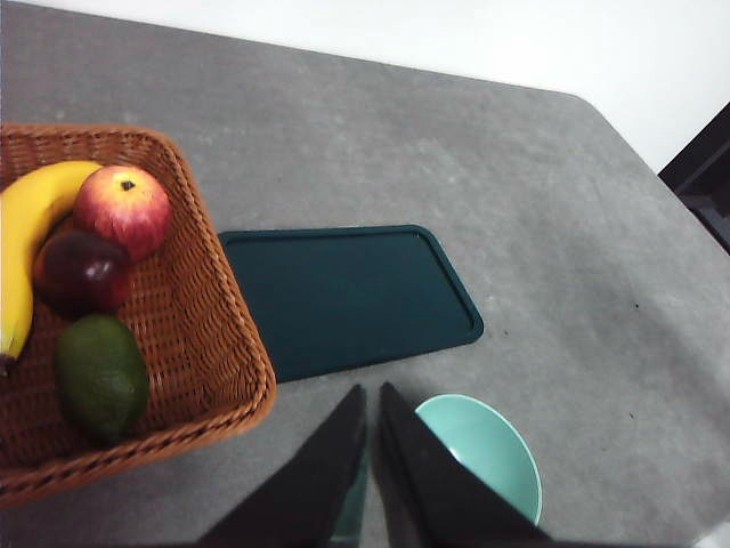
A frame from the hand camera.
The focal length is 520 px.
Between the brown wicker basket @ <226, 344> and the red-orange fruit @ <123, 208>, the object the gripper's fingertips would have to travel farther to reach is the red-orange fruit.
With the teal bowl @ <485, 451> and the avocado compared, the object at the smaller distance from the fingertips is the avocado.
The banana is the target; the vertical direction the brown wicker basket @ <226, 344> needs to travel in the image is up.
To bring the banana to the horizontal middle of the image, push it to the right.
